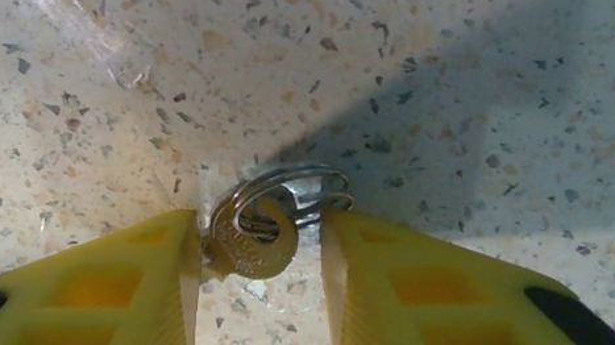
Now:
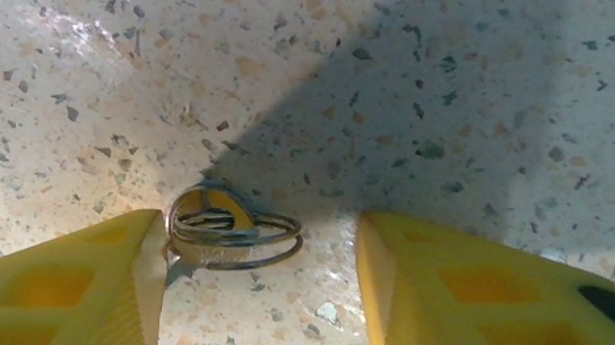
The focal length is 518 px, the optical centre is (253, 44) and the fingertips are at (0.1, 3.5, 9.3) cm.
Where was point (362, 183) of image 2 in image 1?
[309, 169]
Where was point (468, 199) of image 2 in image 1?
[406, 194]
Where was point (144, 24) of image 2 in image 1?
out of view
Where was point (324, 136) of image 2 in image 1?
[280, 119]
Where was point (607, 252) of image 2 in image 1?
[521, 254]
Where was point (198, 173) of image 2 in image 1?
[147, 141]
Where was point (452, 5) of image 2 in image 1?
[422, 9]
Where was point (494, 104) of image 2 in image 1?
[445, 108]
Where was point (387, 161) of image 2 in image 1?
[337, 150]
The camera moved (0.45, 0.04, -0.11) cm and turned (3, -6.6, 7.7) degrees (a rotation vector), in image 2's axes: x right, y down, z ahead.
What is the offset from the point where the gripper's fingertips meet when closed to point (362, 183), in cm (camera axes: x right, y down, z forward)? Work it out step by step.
Match in image 1: (309, 169)
Lens distortion: small
With the camera's turn undone = (309, 169) rotated by (-3, 6.6, -7.7) degrees = (390, 188)
Parallax in x = 390 - 362 = 28 px
Pixels from centre = 390 - 253 = 137 px
Depth = (focal length * move right - pixels from centre * move ahead) / parallax = (518 * 0.45 - 137 * (-0.11)) / 28 = (233.1 - (-15.07)) / 28 = 248.17 / 28 = 8.9 cm
Right of the camera = (x - centre x) * depth / focal length = (362 - 253) * 8.9 / 518 = 1.9 cm
Down from the camera = (y - centre y) * depth / focal length = (183 - 44) * 8.9 / 518 = 2.4 cm
From the fingertips = (right, down, depth) - fingertips = (1.9, 2.4, 8.9) - (0.1, 3.5, 9.3) = (1.8, -1.1, -0.4) cm
Would closing now pinch that exact spot? maybe
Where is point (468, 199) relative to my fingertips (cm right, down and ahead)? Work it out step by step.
Match in image 1: (406, 194)
Lens distortion: small
With the camera's turn undone = (406, 194) rotated by (-3, 6.6, -7.7) degrees = (499, 204)
Parallax in x = 499 - 468 = 31 px
Pixels from centre = 499 - 253 = 246 px
Depth = (focal length * move right - pixels from centre * move ahead) / parallax = (518 * 0.45 - 246 * (-0.11)) / 31 = (233.1 - (-27.06)) / 31 = 260.16 / 31 = 8.4 cm
Right of the camera = (x - centre x) * depth / focal length = (468 - 253) * 8.4 / 518 = 3.5 cm
Down from the camera = (y - centre y) * depth / focal length = (199 - 44) * 8.4 / 518 = 2.5 cm
From the fingertips = (right, down, depth) - fingertips = (3.5, 2.5, 8.4) - (0.1, 3.5, 9.3) = (3.4, -1.0, -0.9) cm
Would closing now pinch that exact spot? maybe
